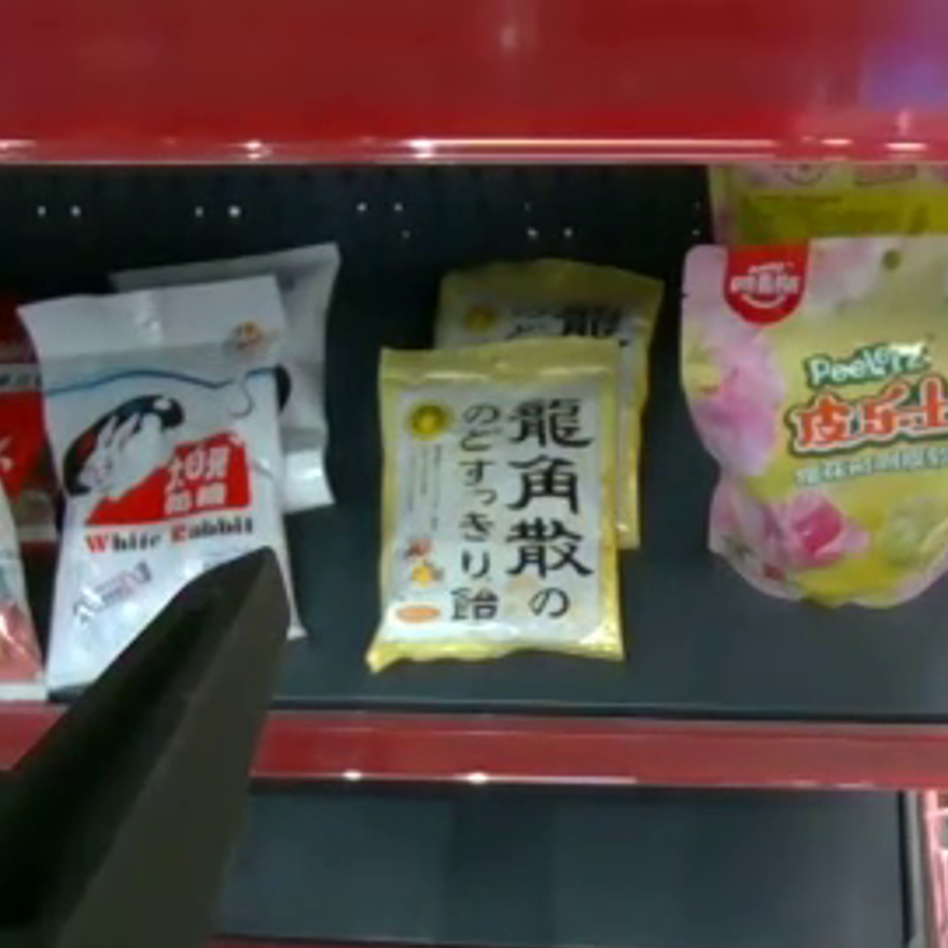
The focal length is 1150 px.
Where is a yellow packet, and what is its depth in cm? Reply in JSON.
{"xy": [501, 414], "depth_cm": 62.0}
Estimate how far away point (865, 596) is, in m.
0.606
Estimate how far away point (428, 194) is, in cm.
65.0
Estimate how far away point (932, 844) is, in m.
0.974
